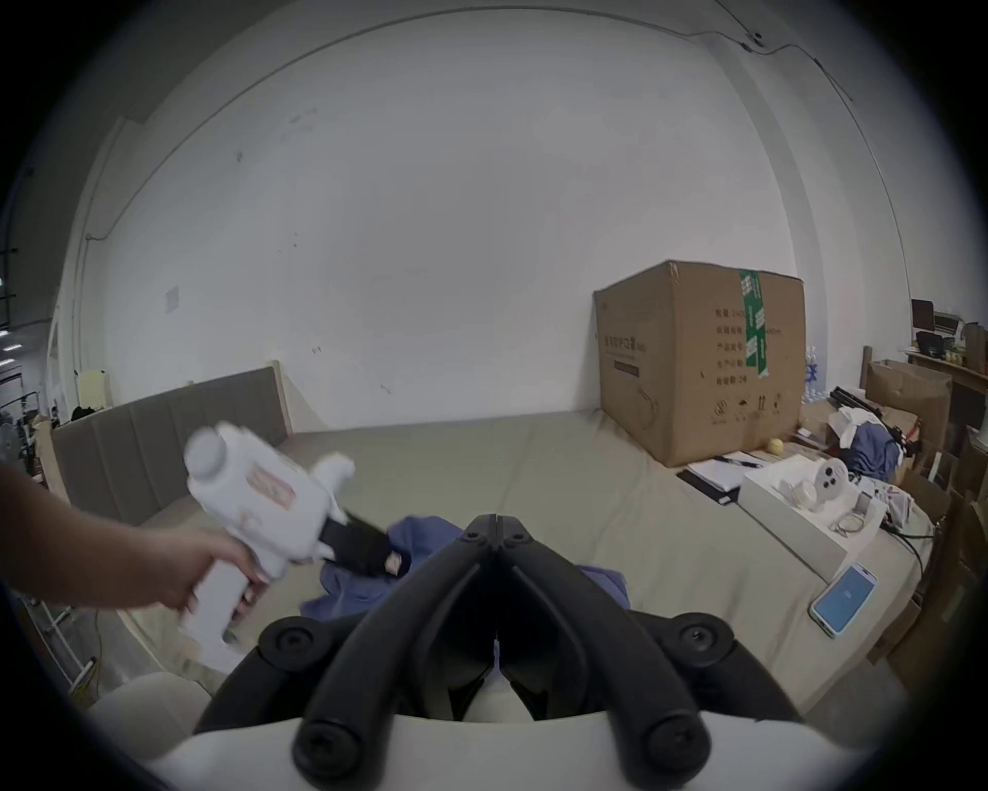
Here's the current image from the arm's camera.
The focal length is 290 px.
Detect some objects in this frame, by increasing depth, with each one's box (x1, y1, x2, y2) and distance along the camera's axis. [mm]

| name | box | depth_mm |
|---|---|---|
| white paper | [687, 451, 767, 492] | 495 |
| large cardboard box | [595, 261, 805, 466] | 569 |

